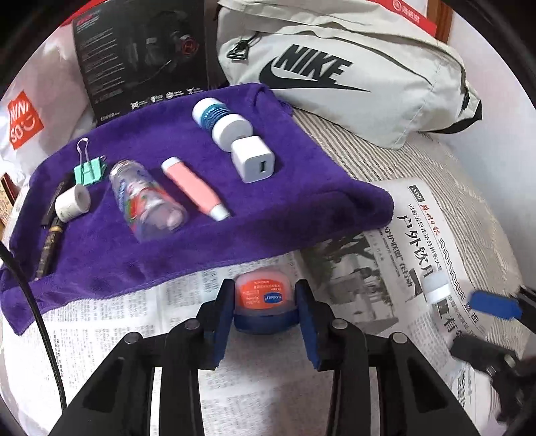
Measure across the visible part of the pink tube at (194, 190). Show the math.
True size ≈ 1.7 cm
Endpoints: (188, 197), (204, 181)
Apparent size = √((204 - 188)² + (197 - 181)²) = 23 px
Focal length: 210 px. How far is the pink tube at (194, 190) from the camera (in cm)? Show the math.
Depth = focal length × true size / apparent size = 210 × 1.7 / 23 = 15.5 cm
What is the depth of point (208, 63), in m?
0.230
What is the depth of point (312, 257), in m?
0.141
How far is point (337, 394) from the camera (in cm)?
4.5
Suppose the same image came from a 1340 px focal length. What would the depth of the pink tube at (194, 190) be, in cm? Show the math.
Depth = focal length × true size / apparent size = 1340 × 1.7 / 23 = 99.0 cm
